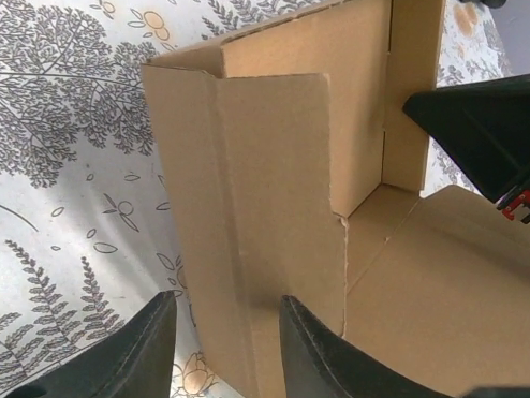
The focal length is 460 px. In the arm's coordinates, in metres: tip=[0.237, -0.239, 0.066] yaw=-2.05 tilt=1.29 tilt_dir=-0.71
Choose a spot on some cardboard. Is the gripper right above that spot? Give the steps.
Cardboard: pixel (480, 299)
Going straight down, the gripper lands at: (144, 327)
Offset right in the picture ≈ 0.169 m
Offset up in the picture ≈ 0.024 m
Picture right, in the arm's axes = (cos(yaw), sin(yaw)) = (cos(-2.05), sin(-2.05)) = (-0.461, -0.887)
Picture up, in the arm's axes = (-sin(yaw), cos(yaw)) = (0.887, -0.461)
Move = offset right × picture right + offset up × picture up = 0.169 × (-0.461, -0.887) + 0.024 × (0.887, -0.461) = (-0.057, -0.161) m
New position = tip + move = (0.237, -0.239) + (-0.057, -0.161) = (0.180, -0.400) m
Length of the move = √((-0.057)² + (-0.161)²) = 0.171 m
Lined up (within 0.02 m)? 0.171 ≥ 0.02, so no
